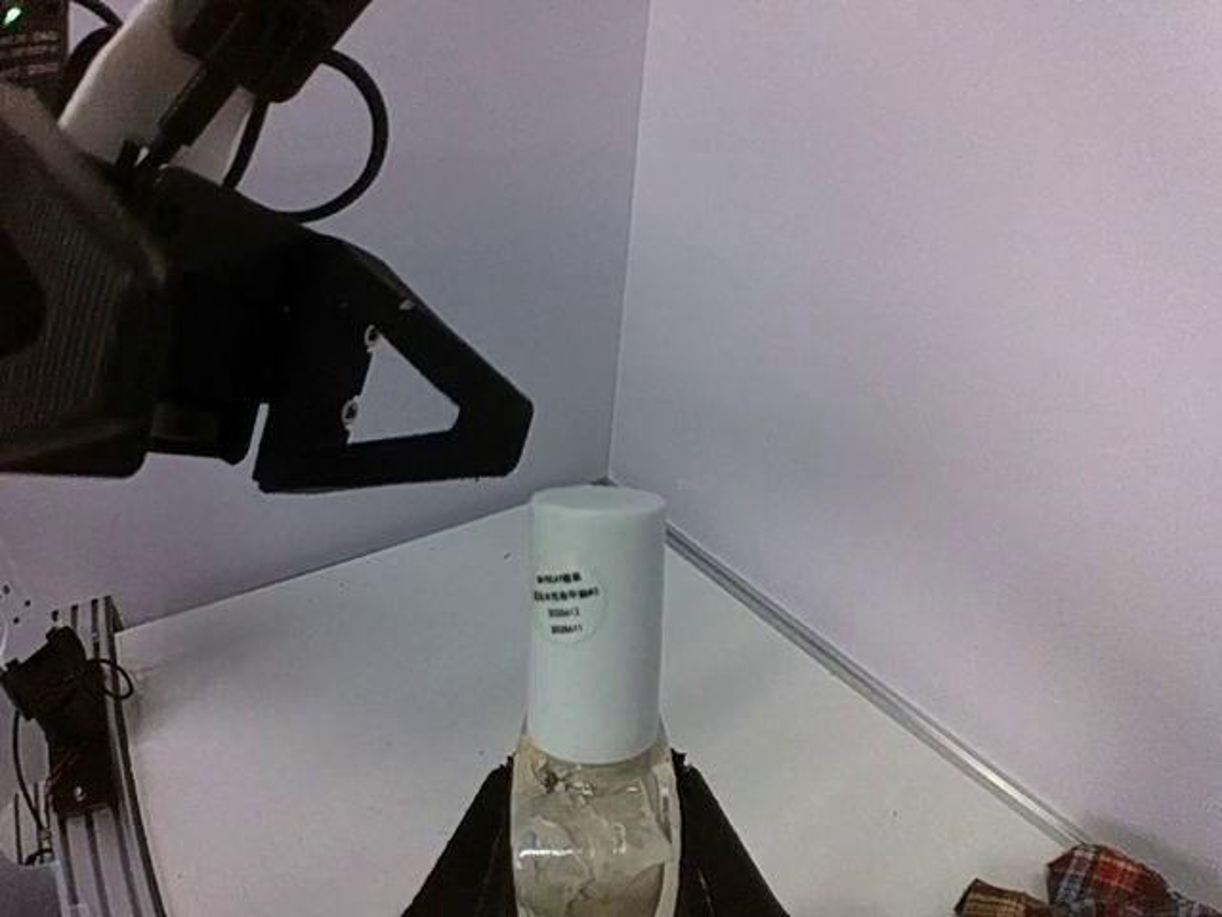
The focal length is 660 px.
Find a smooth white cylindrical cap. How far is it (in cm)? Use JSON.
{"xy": [600, 535], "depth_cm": 7.5}
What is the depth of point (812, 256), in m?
0.651
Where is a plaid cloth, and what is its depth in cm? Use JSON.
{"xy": [1093, 879], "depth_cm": 38.3}
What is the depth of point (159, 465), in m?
0.621
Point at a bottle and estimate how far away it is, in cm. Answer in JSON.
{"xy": [596, 793], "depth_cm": 7.5}
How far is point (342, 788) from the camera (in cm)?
51.4
